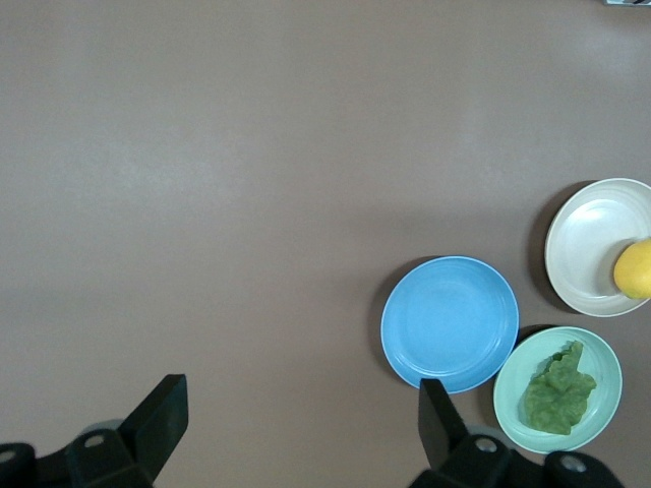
Prompt: Along the viewing direction, how far away is the lemon at x=635, y=268?
A) 105 cm
B) 14 cm
C) 54 cm
D) 27 cm
Response: C

Prompt: What distance is the spot at x=274, y=128 from the camera at?
A) 29 cm
B) 52 cm
C) 91 cm
D) 159 cm
Response: B

Prompt: Is the spot at x=166, y=180 more distant from the camera than 30 cm?
A) Yes
B) No
Response: A

Prompt: distance from the lemon at x=635, y=268 to the spot at x=248, y=315?
A) 28 cm
B) 54 cm
Response: B

